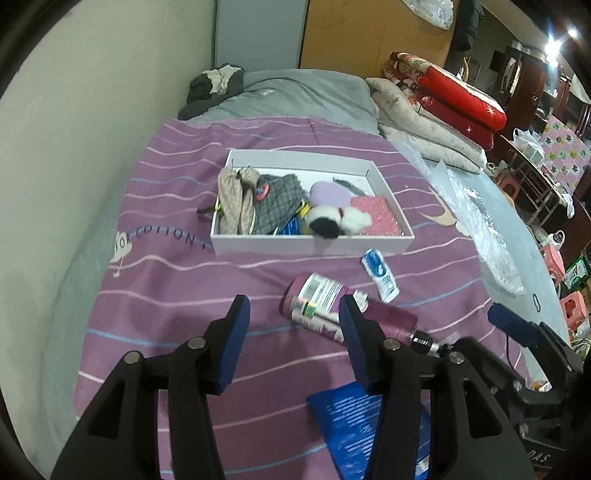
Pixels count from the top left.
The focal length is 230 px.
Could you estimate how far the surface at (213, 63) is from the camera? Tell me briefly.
Looking through the camera, the surface at (213, 63) is about 844 mm away.
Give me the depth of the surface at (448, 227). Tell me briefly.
The depth of the surface at (448, 227) is 341 mm.
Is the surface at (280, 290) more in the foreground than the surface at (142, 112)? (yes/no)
Yes.
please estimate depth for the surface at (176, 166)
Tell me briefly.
Relative to the camera, the surface at (176, 166) sits at a depth of 327 mm.
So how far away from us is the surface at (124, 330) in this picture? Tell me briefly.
Seen from the camera, the surface at (124, 330) lies at a depth of 155 mm.
